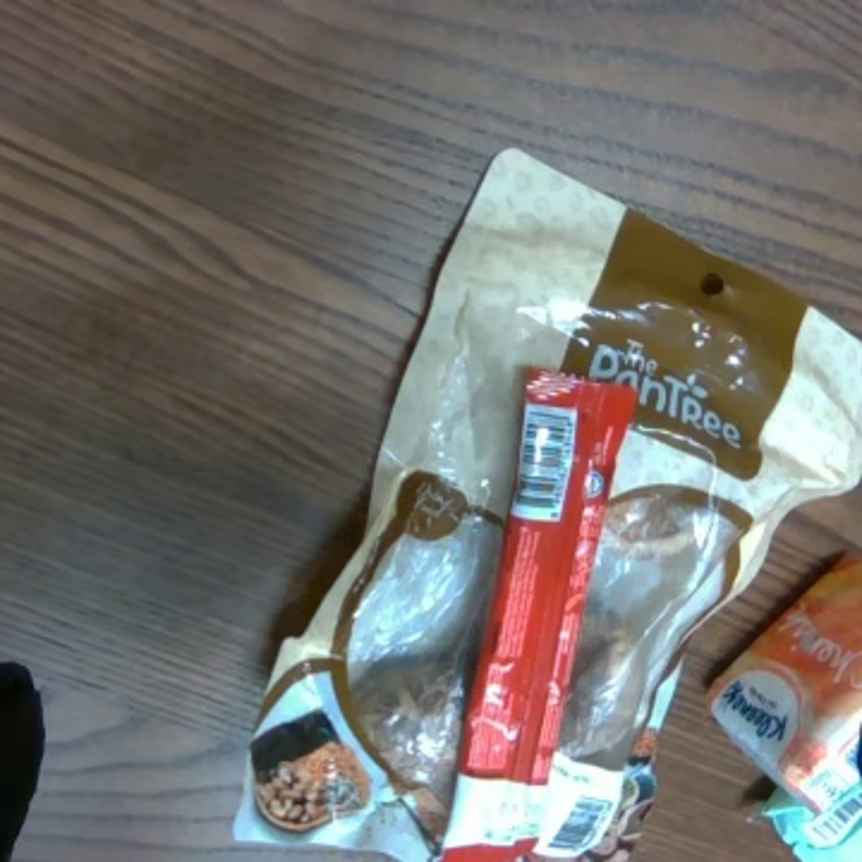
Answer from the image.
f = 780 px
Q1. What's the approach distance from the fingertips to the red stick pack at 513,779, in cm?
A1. approx. 9.7 cm

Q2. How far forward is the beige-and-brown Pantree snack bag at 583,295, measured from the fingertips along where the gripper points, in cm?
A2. approx. 15.4 cm

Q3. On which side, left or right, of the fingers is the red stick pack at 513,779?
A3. right

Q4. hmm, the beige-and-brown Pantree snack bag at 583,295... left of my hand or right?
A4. right

